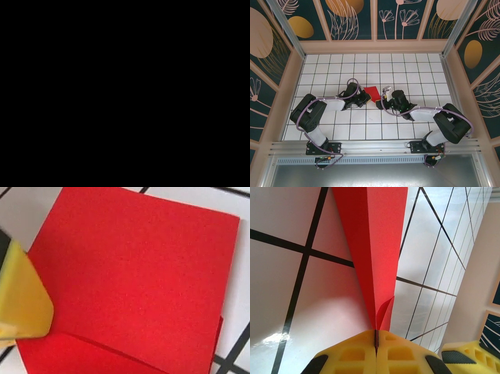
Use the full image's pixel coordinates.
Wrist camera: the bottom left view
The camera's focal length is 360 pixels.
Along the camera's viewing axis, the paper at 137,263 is 21.1 cm out.
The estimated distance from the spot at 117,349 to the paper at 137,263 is 5.3 cm.
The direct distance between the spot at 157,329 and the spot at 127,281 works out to 3.4 cm.
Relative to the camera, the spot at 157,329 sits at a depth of 18.6 cm.
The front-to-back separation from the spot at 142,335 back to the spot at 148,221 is 4.2 cm.
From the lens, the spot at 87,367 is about 17.9 cm away.
